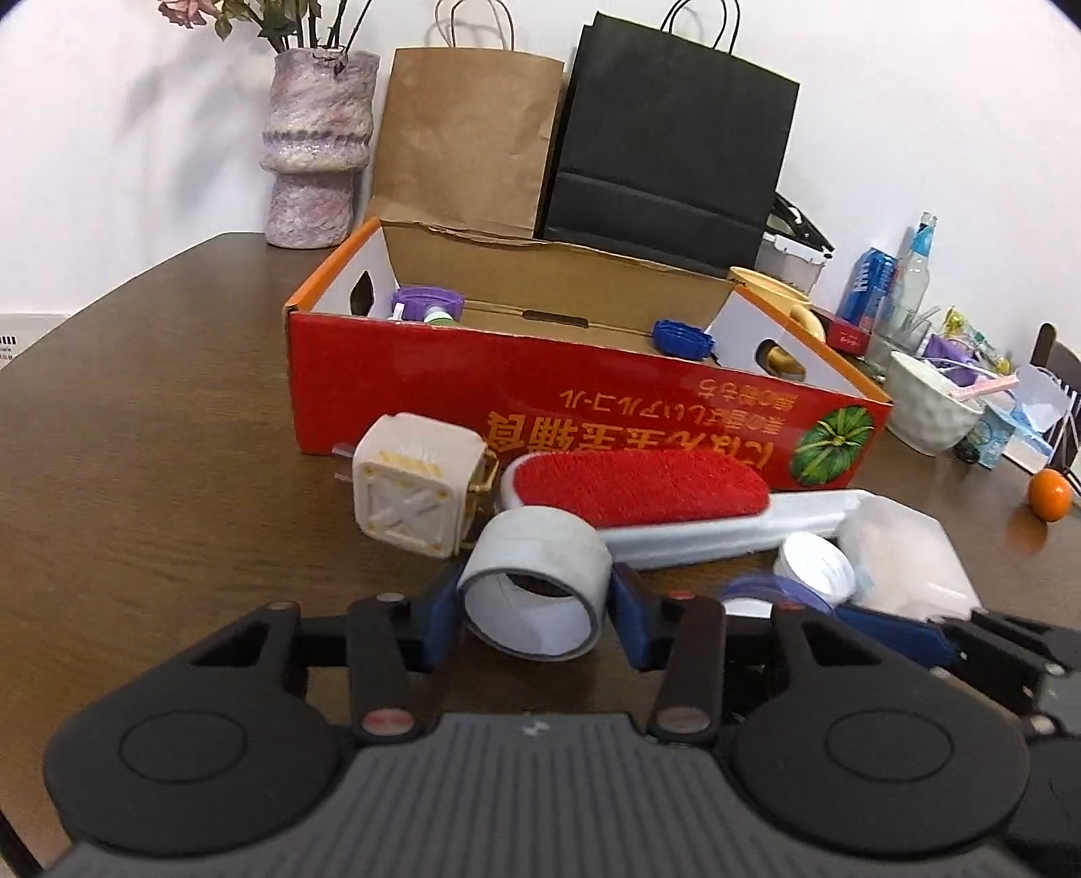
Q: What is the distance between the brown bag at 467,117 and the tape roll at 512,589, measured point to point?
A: 20.9 in.
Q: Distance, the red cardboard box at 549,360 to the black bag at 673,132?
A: 16.5 in.
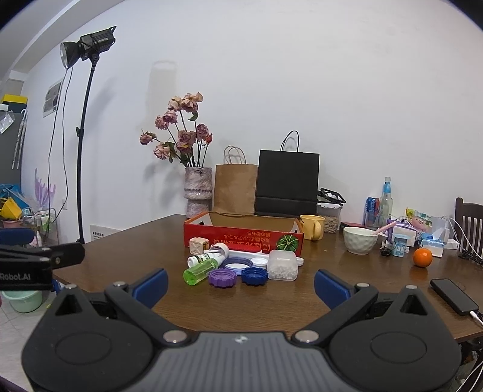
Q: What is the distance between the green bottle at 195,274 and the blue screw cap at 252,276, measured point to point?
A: 4.2 in.
